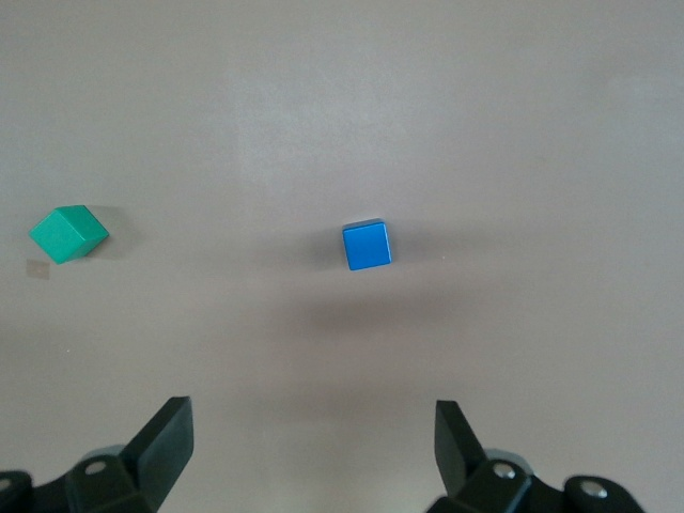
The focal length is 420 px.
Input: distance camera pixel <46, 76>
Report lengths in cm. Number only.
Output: 48.8
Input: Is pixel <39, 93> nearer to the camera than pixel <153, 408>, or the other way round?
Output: pixel <39, 93>
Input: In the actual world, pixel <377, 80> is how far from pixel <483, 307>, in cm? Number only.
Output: 31.4
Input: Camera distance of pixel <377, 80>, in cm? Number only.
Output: 48.7
